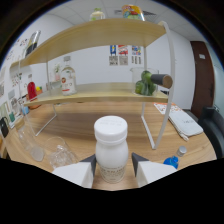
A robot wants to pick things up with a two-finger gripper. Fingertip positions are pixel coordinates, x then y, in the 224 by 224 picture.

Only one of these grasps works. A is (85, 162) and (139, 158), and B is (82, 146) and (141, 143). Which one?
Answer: B

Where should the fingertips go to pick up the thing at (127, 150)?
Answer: [[88, 144], [134, 142]]

